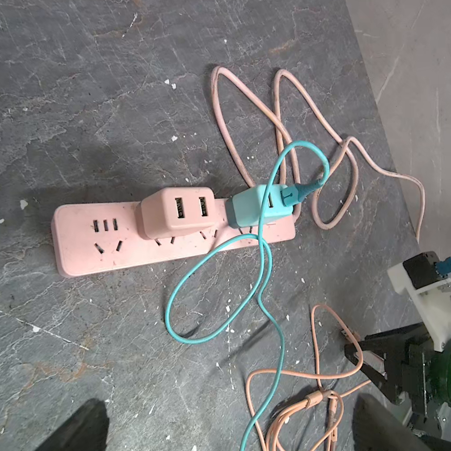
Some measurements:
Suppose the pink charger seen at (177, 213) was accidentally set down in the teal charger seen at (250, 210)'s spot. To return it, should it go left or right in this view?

left

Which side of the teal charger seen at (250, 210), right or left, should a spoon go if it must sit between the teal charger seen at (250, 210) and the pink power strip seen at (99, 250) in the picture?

left

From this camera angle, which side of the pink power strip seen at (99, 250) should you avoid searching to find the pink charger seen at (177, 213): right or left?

left

